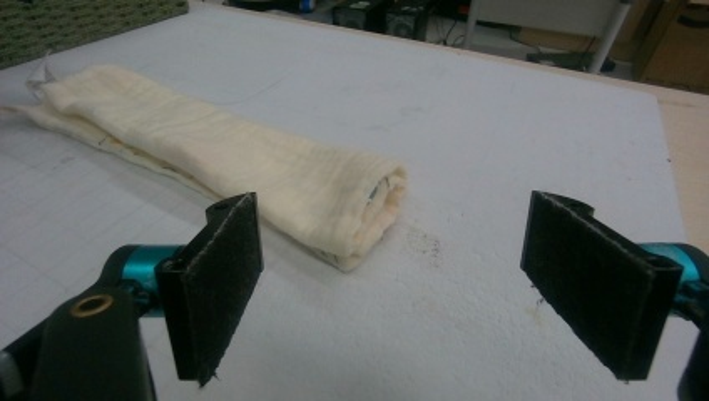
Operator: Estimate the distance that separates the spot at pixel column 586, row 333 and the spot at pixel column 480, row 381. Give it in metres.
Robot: Approx. 0.082 metres.
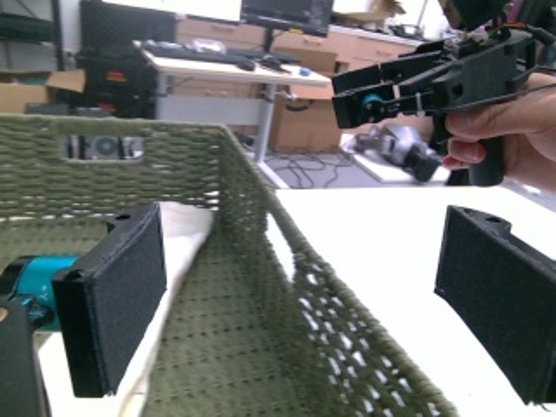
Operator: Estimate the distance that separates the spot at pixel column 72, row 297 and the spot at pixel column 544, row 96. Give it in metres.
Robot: Approx. 0.276 metres.
